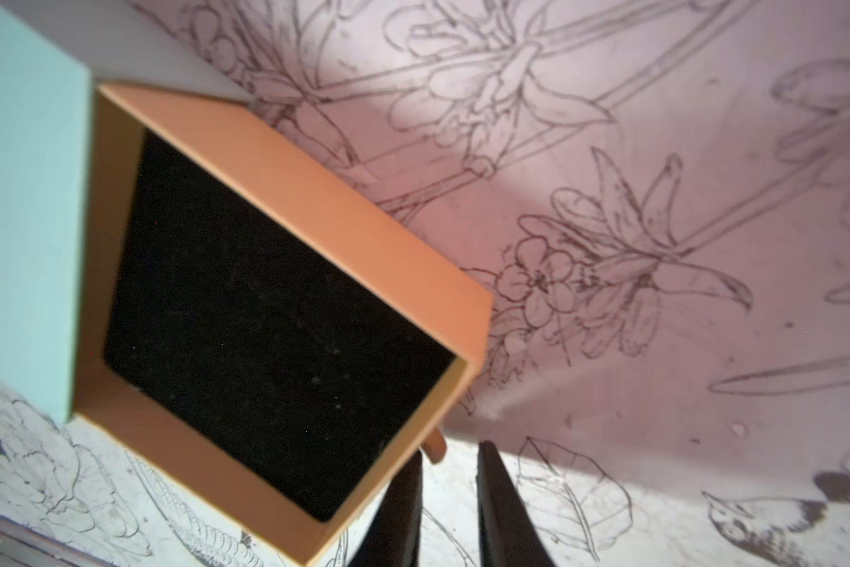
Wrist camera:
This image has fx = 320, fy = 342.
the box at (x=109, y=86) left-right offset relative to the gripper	Left 2.3 inches.
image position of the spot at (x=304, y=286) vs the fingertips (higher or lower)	Higher.
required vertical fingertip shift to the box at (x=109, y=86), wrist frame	Up 3.6 inches.
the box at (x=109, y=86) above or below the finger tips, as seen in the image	Above.
